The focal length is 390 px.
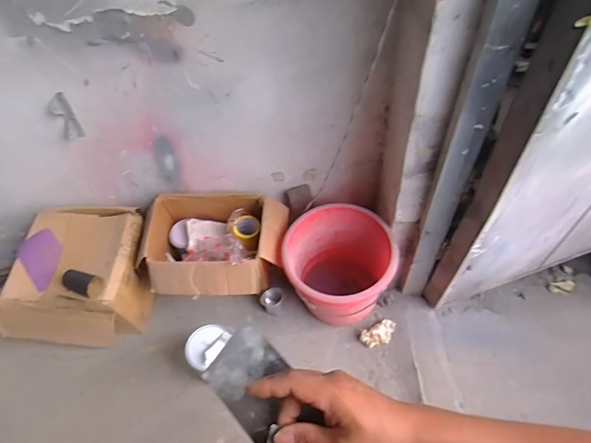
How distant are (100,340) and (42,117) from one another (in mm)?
807

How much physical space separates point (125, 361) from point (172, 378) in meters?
0.193

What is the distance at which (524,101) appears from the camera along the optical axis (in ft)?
2.713

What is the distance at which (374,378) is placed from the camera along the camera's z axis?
1.379 meters

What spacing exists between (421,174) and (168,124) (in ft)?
2.672

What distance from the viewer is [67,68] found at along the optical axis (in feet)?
3.593

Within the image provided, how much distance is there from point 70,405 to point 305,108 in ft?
4.350

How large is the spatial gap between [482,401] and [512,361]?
10.97 inches

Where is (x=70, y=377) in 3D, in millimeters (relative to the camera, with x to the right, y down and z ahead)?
(-831, 576, 1383)

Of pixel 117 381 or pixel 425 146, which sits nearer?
pixel 425 146

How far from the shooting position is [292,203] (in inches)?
58.88

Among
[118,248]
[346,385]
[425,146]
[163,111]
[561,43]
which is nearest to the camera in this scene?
[346,385]

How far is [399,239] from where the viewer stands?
1.323 metres

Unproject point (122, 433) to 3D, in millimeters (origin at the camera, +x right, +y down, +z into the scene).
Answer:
(-602, 737, 1310)

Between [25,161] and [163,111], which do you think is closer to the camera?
[163,111]

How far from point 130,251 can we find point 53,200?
0.422 m

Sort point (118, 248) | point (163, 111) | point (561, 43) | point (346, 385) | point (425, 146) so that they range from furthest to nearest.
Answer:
point (118, 248) > point (163, 111) > point (425, 146) > point (561, 43) > point (346, 385)

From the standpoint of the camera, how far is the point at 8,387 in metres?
1.345

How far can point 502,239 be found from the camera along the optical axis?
4.377 feet

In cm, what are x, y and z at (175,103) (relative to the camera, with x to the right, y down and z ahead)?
(-37.9, -37.2, 119.8)

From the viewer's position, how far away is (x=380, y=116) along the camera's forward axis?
1239 millimetres

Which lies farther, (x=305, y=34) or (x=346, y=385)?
(x=305, y=34)

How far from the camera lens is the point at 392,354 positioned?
4.656 ft
